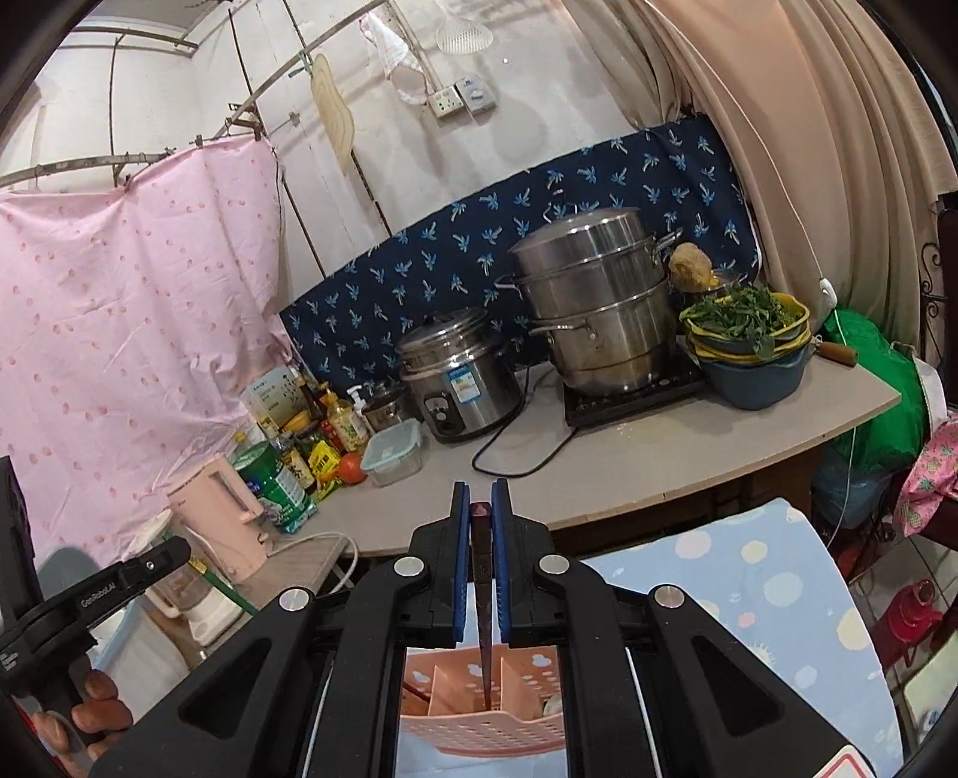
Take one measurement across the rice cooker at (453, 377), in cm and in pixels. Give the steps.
True size ≈ 23.1 cm
Opposite edges: (415, 400), (505, 347)
Size in the image = √((505 − 415)² + (400 − 347)²) = 104 px
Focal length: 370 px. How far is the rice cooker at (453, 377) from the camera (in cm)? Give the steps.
Distance = focal length × true size ÷ size in the image = 370 × 23.1 ÷ 104 = 82.2 cm
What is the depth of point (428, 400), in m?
0.812
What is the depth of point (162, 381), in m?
0.664
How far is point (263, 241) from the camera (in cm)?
98.9
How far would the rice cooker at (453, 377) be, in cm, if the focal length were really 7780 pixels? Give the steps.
Distance = focal length × true size ÷ size in the image = 7780 × 23.1 ÷ 104 = 1728.1 cm
